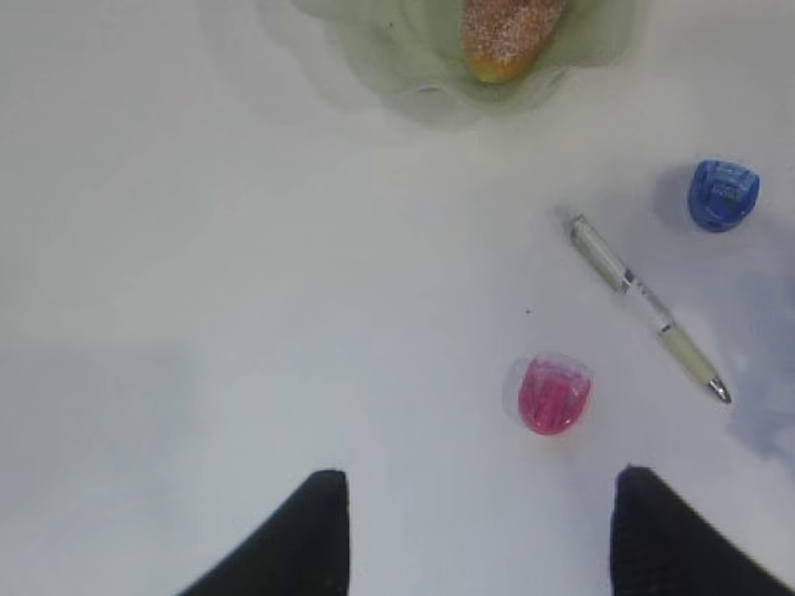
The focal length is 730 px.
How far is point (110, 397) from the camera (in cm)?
42.5
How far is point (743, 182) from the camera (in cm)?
43.0
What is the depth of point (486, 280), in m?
0.438
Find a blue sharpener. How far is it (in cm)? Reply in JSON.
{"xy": [721, 195], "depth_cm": 43.0}
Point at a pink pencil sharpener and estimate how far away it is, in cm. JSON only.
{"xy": [554, 395], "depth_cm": 40.9}
